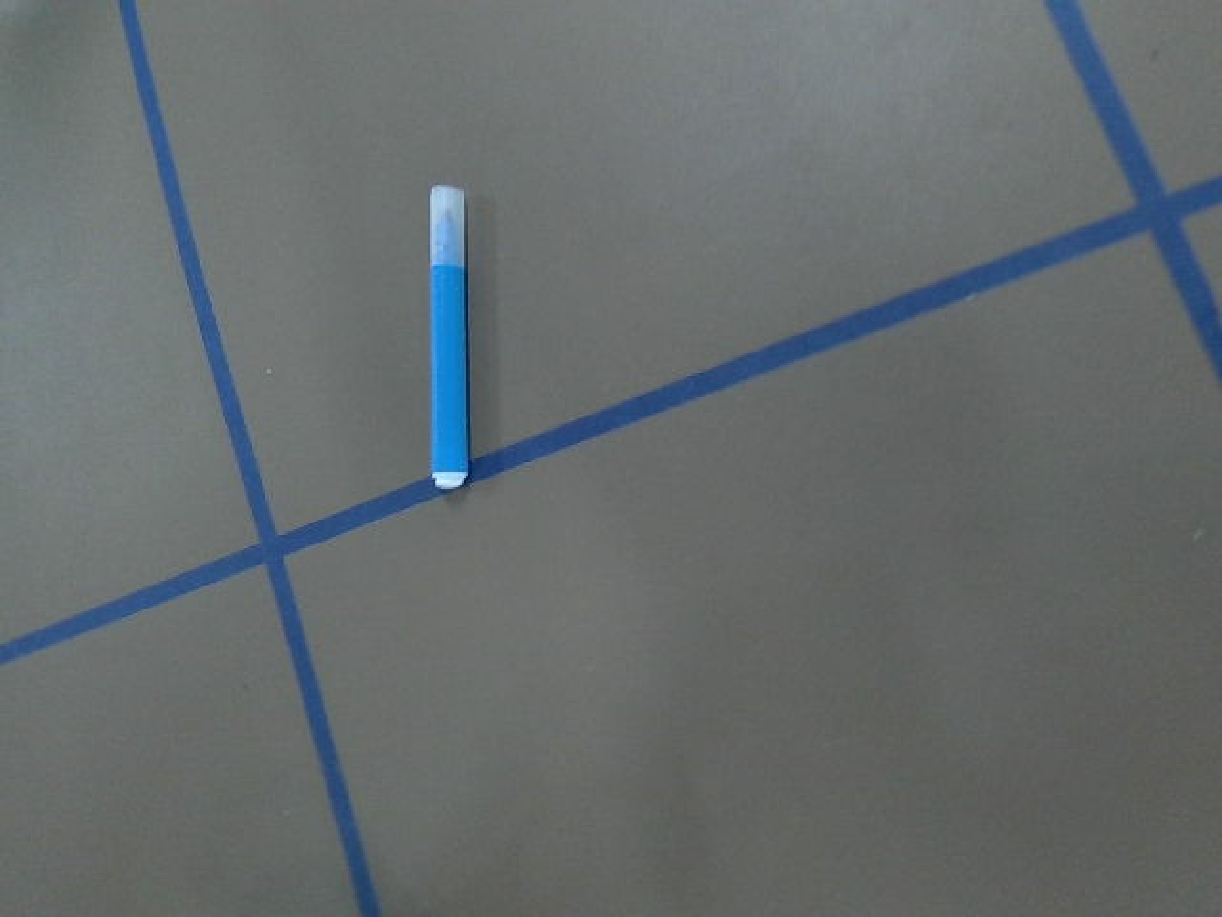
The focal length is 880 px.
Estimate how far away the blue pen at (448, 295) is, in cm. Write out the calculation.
Physical size ≈ 13.2 cm
Opposite edges: (447, 188), (450, 488)
Size in the image = sqrt((450 - 447)^2 + (488 - 188)^2) = 300 px
Distance = focal length * physical size / size in the image = 880 * 13.2 / 300 = 38.7 cm
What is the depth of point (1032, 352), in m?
0.325
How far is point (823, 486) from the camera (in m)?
0.344
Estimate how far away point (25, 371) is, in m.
0.466
